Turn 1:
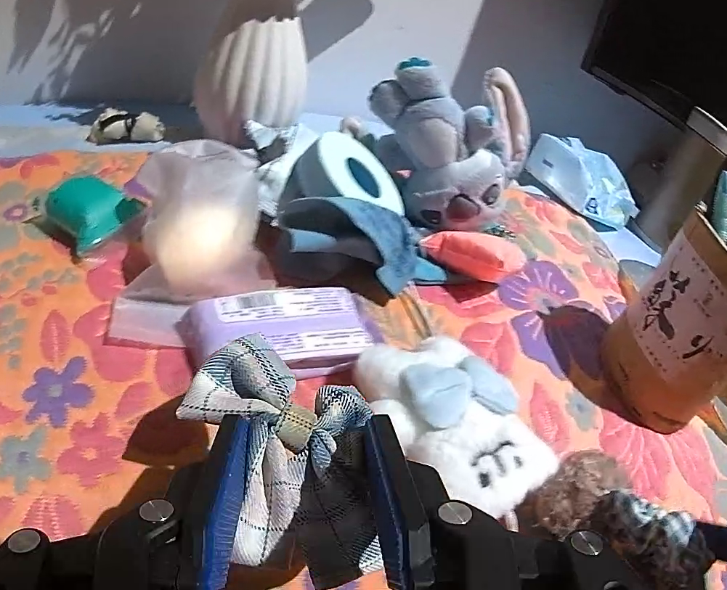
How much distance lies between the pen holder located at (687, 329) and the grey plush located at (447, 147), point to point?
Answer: 7.4 inches
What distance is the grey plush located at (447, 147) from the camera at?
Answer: 10.8 inches
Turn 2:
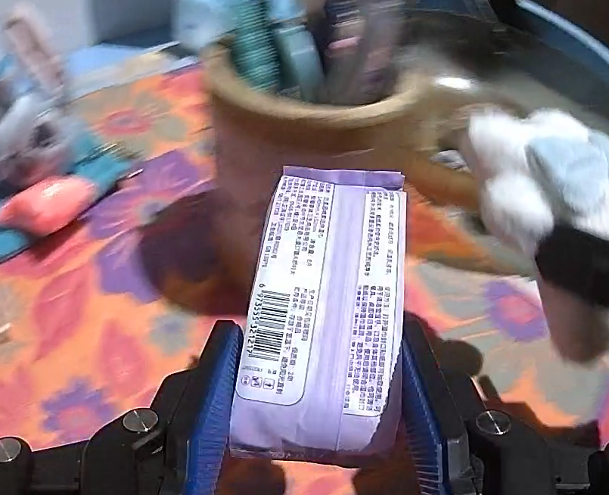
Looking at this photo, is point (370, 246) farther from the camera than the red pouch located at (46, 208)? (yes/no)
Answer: No
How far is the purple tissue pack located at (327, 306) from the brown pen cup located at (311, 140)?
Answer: 3.0 inches
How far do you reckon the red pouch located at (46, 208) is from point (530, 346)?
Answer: 11.2 inches
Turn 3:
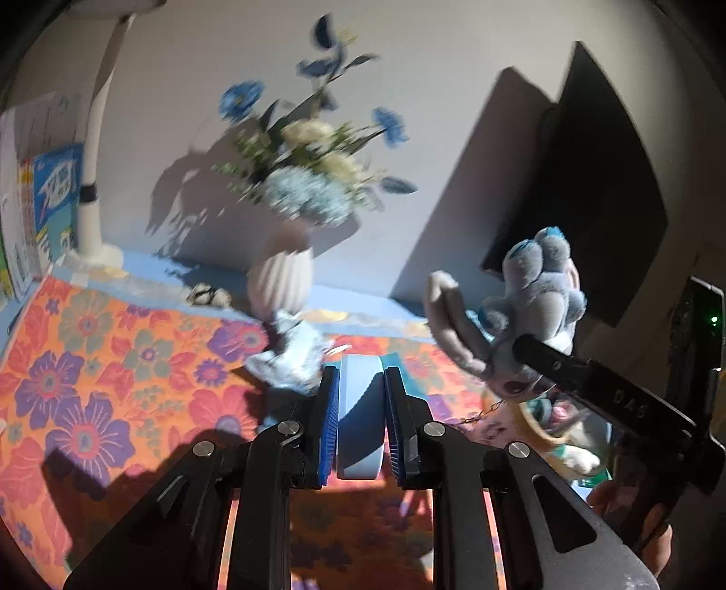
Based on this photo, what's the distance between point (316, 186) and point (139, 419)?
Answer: 12.3 inches
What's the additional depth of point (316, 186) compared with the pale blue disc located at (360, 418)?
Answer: 7.2 inches
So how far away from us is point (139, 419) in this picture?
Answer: 7.6 inches
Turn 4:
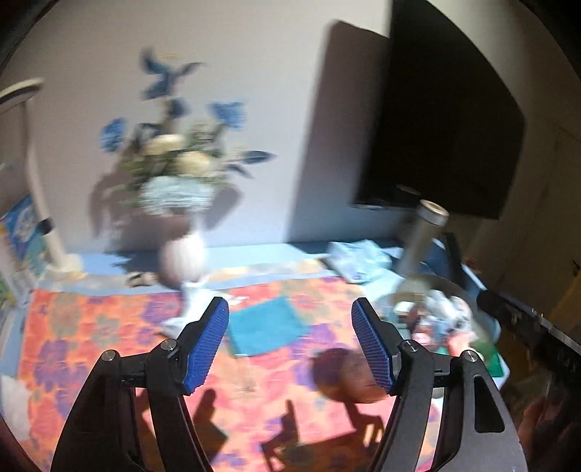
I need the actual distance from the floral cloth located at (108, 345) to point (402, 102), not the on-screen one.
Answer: 26.9 inches
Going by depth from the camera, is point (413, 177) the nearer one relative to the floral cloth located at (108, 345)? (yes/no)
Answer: No
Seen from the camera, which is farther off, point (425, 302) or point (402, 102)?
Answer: Point (425, 302)
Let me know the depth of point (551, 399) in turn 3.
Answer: 9.8 inches
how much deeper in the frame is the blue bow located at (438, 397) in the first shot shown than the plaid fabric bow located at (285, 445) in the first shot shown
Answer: 2.1 inches
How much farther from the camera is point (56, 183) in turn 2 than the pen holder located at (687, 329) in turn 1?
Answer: 1.4 inches
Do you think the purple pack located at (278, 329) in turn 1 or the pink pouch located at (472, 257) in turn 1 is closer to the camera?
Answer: The purple pack
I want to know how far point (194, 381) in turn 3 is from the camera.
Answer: 10.3 inches
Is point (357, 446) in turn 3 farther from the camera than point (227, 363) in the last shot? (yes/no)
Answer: No
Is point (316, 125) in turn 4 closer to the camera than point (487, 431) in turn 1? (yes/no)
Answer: No
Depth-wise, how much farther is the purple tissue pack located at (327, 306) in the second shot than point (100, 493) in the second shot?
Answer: 2.2 inches
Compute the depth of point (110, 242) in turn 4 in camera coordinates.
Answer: 16.5 inches
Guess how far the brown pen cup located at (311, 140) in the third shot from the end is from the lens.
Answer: 6.6 inches
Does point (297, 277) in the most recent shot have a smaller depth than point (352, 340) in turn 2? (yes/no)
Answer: No
